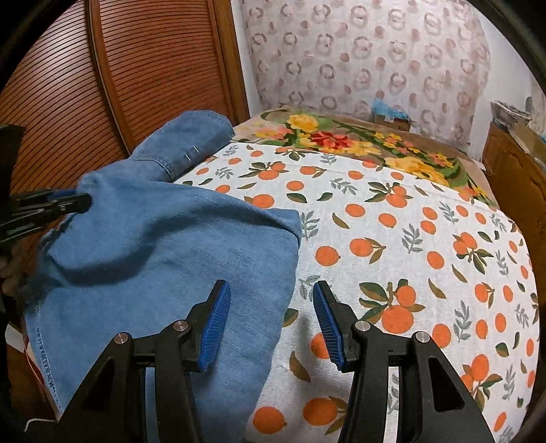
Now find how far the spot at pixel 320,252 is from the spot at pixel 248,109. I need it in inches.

83 inches

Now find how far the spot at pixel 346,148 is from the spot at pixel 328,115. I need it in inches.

18 inches

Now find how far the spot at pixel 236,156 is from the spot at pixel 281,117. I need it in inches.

38 inches

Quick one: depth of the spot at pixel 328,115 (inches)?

47 inches

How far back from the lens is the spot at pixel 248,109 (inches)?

74 inches

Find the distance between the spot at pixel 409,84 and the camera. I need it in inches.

45 inches

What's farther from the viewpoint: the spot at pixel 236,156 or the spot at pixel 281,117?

the spot at pixel 281,117

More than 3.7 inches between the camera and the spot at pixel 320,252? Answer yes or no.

yes

